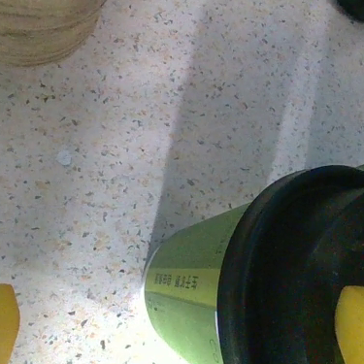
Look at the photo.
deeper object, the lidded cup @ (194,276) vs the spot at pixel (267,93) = spot at pixel (267,93)
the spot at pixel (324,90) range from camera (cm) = 28.5
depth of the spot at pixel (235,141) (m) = 0.241
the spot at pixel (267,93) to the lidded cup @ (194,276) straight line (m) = 0.172
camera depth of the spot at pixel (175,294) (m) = 0.141
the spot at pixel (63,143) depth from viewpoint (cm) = 19.3
